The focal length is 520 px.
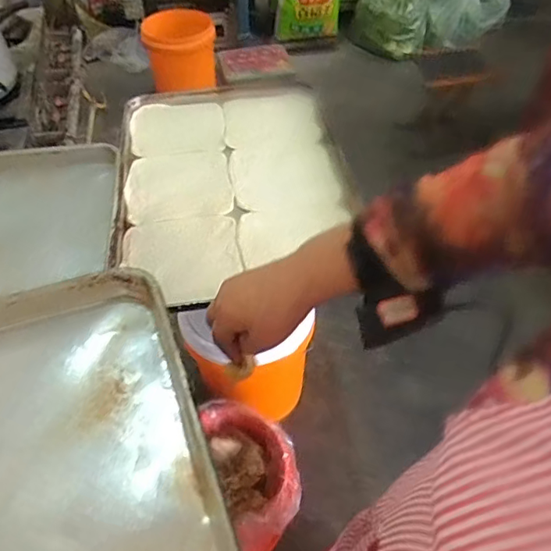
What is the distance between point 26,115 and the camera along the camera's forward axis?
172.6 cm

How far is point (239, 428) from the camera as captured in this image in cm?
113.7

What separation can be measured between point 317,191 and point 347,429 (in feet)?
2.43

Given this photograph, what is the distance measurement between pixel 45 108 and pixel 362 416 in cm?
152.8

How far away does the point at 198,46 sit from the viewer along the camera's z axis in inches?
89.48

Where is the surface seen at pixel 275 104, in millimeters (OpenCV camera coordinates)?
(-1, -375, 1145)

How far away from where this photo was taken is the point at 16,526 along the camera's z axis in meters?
0.37

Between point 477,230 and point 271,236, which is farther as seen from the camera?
point 271,236

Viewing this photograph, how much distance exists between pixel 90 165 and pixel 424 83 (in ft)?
5.29

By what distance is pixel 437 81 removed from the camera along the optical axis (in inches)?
79.83

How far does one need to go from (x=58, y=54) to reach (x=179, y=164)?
1.57 metres

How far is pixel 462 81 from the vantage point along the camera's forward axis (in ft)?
6.70

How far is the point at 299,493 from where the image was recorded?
1.07 metres

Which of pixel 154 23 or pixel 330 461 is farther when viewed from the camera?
pixel 154 23

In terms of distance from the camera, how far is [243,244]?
0.83 m

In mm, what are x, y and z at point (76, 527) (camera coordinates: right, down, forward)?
(-141, 178, 370)

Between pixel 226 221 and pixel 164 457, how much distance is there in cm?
52.1

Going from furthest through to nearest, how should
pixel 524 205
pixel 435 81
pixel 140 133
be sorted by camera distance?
1. pixel 435 81
2. pixel 140 133
3. pixel 524 205

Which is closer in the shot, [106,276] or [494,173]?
[494,173]

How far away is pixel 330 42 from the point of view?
8.795 feet

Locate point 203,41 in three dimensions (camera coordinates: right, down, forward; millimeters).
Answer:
(-316, -1023, 2287)

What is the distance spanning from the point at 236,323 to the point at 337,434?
1041 millimetres

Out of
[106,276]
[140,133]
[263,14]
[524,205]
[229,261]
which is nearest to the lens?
[524,205]
